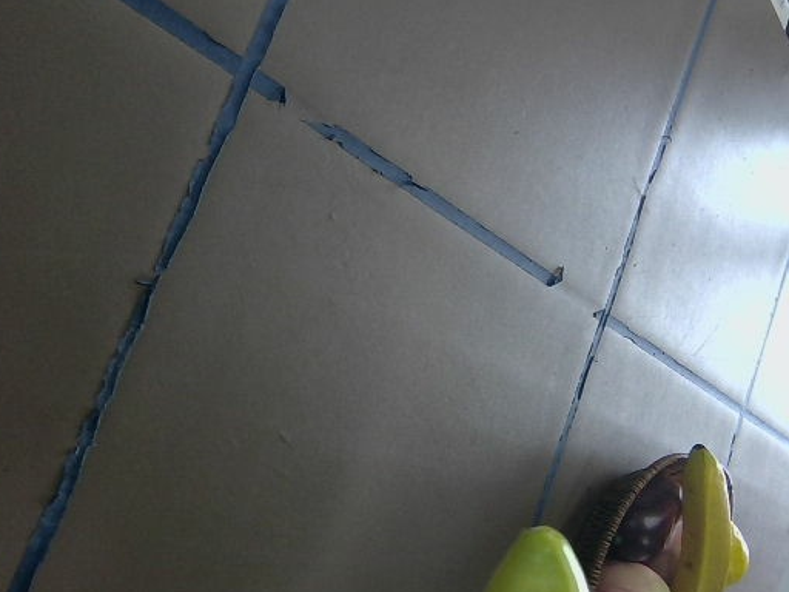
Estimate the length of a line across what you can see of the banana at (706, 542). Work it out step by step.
Actual size ≈ 4.2 cm
Edge pixels: (682, 540), (729, 545)
Size in the image = sqrt((729 - 682)^2 + (545 - 540)^2) = 47 px
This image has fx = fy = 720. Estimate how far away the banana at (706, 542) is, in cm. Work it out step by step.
Distance from the camera = focal length * actual size / size in the image = 720 * 4.2 / 47 = 64.3 cm
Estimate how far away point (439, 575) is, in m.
0.52
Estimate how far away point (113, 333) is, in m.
0.32
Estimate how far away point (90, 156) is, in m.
0.30
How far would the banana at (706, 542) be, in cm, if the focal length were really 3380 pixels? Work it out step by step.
Distance from the camera = focal length * actual size / size in the image = 3380 * 4.2 / 47 = 302.0 cm
